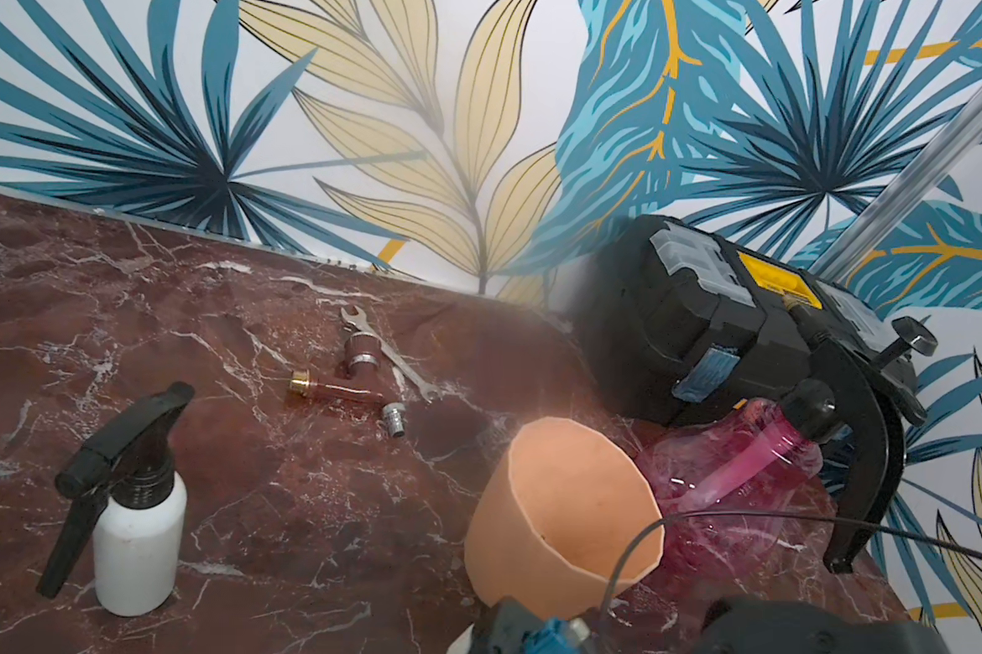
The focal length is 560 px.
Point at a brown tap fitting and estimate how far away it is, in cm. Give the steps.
Position in the image: (363, 387)
Edges: (349, 401), (377, 338)
Size in pixels = √((377 − 349)² + (401 − 338)²) = 69 px
Real size ≈ 7.0 cm
Distance = focal length × real size / size in pixels = 560 × 7.0 / 69 = 56.8 cm
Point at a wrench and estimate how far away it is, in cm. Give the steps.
Position in the image: (352, 318)
Edges: (344, 307), (434, 394)
Size in pixels = √((434 − 344)² + (394 − 307)²) = 125 px
Real size ≈ 13.9 cm
Distance = focal length × real size / size in pixels = 560 × 13.9 / 125 = 62.3 cm
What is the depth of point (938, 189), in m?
0.79
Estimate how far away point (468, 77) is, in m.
0.60
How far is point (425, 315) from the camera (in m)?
0.70
